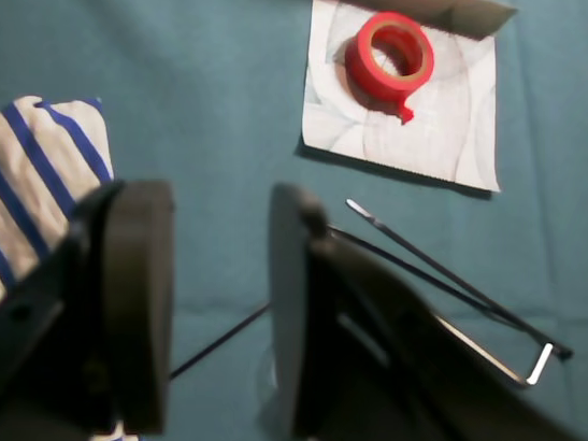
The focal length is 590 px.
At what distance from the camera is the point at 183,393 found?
0.833 feet

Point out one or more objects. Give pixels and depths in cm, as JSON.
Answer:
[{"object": "red tape roll", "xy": [388, 61], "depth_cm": 35.2}, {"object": "white square sheet", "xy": [449, 138], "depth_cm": 35.8}]

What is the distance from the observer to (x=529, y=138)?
0.383 m

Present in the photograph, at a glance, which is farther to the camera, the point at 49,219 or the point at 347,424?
the point at 49,219

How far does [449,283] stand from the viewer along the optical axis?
1.079 ft

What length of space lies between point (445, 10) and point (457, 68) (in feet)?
0.113

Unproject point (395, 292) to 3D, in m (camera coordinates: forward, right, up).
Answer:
(0.087, 0.014, -0.010)

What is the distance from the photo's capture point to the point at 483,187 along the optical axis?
357 mm

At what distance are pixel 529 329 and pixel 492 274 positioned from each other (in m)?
0.036

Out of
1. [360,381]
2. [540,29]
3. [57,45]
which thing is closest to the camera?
[360,381]

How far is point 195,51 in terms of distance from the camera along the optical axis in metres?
0.308

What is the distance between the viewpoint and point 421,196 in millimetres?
339

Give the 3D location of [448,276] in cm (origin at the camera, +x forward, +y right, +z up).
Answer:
(32.9, 8.1, -3.1)

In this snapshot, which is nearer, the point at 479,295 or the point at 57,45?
the point at 57,45

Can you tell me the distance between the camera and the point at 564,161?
38.8 cm

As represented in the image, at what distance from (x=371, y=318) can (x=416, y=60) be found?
29.3 centimetres

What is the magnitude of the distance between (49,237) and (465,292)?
0.221m

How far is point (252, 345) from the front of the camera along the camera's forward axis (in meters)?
0.274
